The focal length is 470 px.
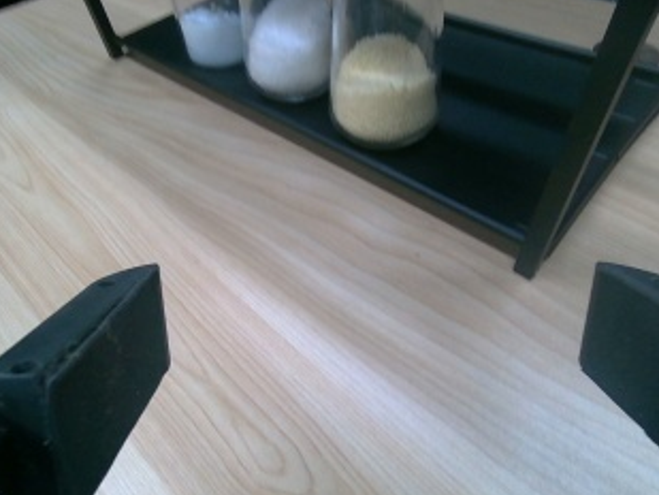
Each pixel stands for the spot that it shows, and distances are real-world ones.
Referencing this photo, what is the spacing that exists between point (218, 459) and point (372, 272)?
11.8 centimetres

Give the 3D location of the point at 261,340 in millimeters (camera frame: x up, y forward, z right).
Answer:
(-45, 225, -33)

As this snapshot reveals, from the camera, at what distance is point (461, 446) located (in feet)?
0.619

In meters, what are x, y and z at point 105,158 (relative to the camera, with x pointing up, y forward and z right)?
(0.061, 0.319, -0.155)

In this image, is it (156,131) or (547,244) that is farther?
(156,131)

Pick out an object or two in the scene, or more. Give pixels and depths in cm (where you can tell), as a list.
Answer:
- black corner post (581, 131)
- white powder jar (288, 52): 30.1 cm

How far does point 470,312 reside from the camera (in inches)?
9.07

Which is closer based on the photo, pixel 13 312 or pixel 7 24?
pixel 13 312

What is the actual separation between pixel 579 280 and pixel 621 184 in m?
0.093

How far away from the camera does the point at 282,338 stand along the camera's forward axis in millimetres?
226

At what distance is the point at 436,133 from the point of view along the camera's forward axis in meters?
0.300

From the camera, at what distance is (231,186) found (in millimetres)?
299

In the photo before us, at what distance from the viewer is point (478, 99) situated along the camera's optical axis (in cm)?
32.2

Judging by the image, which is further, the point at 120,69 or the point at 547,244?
the point at 120,69

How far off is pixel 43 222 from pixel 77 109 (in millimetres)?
128

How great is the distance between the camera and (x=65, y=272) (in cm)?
25.2

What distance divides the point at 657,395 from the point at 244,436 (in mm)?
159

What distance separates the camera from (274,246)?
0.867ft
